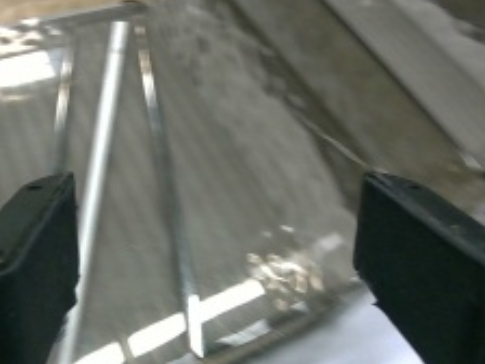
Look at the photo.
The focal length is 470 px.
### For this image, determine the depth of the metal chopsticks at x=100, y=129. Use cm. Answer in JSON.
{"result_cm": 26.2}

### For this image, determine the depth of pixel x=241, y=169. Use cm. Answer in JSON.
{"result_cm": 26.6}

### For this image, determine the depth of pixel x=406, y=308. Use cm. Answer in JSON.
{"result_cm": 9.0}

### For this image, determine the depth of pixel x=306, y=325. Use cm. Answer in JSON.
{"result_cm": 22.2}

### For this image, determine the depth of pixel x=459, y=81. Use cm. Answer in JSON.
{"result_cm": 35.1}

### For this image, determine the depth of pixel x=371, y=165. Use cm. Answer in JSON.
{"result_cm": 18.8}

